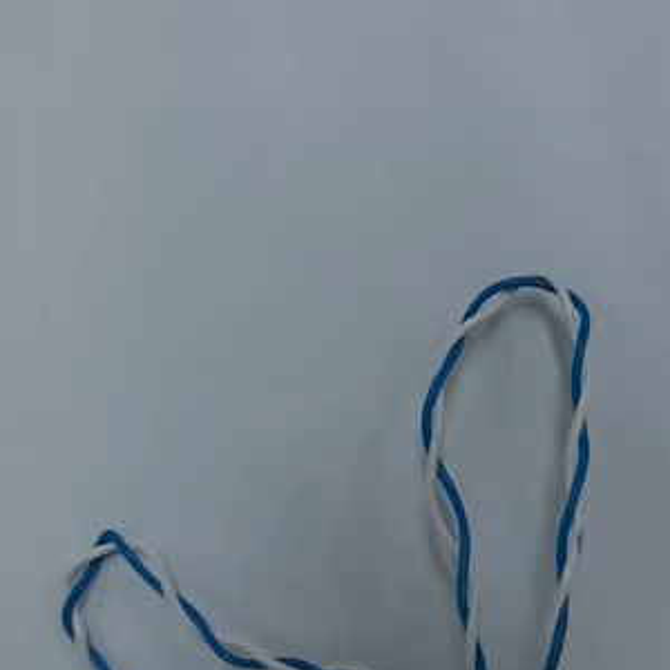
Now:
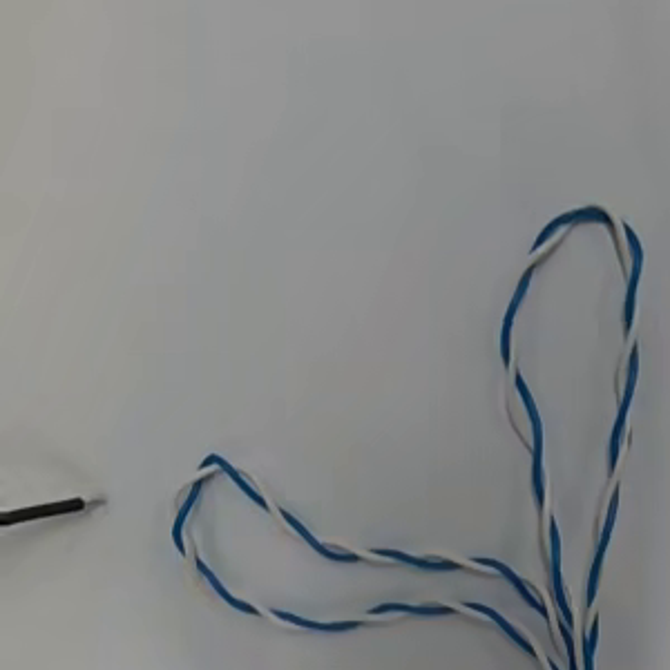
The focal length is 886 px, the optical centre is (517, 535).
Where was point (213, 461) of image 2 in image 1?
[109, 538]
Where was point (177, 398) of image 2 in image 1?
[65, 460]
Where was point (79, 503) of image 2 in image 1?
out of view
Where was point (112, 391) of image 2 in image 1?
out of view
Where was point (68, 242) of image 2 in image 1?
out of view
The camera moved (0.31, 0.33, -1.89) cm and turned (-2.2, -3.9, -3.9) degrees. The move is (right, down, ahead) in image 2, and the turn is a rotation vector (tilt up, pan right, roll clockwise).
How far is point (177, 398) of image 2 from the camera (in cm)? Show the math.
Same point in image 1: (65, 460)
Lens distortion: small
Without the rotation = (65, 460) rotated by (2.2, 3.9, 3.9) degrees = (144, 401)
Parallax in x = 144 - 177 = -33 px
Pixels from centre = 144 - 517 = -373 px
Depth = (focal length × move right - pixels from centre × move ahead) / parallax = (886 × 0.31 - (-373) × (-1.89)) / (-33) = (274.66 - 704.97) / (-33) = -430.31 / (-33) = 13.0 cm
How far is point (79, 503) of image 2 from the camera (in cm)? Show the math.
Same point in image 1: out of view, so can't triangulate
Depth by eye ≈ 12.9 cm
